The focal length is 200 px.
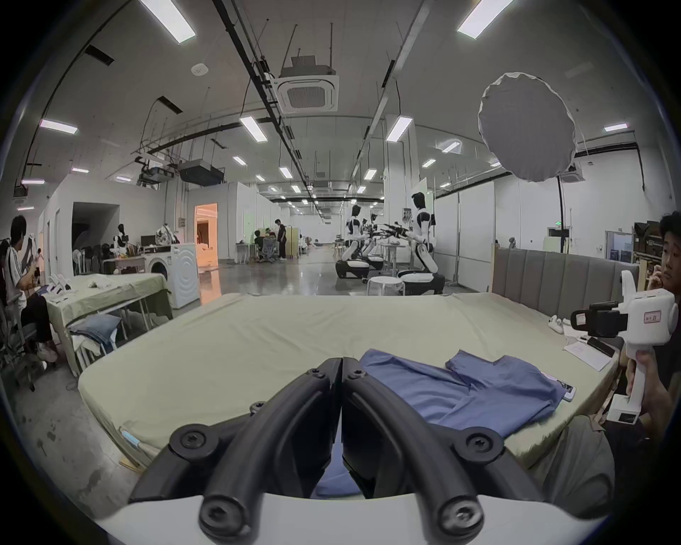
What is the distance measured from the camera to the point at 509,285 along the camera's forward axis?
3.501 ft

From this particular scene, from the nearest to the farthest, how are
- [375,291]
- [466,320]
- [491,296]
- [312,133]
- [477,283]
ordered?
[466,320], [491,296], [375,291], [477,283], [312,133]

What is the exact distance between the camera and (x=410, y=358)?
55.5 centimetres

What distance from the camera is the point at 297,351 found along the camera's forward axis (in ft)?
1.969

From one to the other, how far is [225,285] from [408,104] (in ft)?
23.652

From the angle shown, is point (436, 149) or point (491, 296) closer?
point (491, 296)

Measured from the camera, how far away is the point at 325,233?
822.7 cm

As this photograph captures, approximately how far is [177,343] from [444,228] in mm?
4507

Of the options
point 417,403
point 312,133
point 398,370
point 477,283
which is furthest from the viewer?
point 312,133

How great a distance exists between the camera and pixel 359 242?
169.08 inches

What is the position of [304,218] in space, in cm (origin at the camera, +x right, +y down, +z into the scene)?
(-149.2, -226.7, 810.6)

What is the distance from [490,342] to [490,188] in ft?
9.389

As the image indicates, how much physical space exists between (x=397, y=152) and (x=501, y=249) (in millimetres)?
6135

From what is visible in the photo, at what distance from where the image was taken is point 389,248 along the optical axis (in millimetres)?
4665

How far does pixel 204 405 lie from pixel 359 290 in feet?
10.324

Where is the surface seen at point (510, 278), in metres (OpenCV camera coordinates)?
(1.156, 0.035, 1.055)

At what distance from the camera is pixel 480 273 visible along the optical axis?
9.008ft

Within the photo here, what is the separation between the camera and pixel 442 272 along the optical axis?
403.1 centimetres

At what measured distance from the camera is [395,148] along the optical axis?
581.7 cm

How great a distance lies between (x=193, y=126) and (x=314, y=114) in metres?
4.286

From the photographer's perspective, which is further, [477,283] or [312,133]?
[312,133]

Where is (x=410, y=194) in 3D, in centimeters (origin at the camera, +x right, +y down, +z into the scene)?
(230.1, -259.4, 607.9)

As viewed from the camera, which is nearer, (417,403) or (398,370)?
(417,403)
